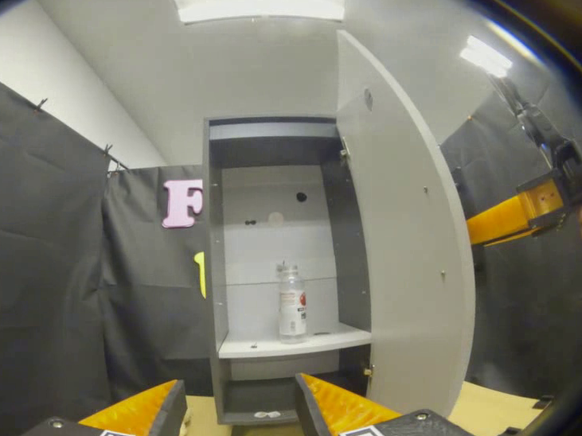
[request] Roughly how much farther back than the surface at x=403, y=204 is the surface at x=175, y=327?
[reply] 52.0cm
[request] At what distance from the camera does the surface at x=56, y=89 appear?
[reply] 113.0cm
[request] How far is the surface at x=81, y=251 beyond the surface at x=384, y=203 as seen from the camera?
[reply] 46.2cm
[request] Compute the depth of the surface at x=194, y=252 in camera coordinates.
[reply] 122.8cm
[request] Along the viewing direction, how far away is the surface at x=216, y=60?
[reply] 209.4cm
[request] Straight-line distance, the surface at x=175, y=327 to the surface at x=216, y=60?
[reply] 270.1cm
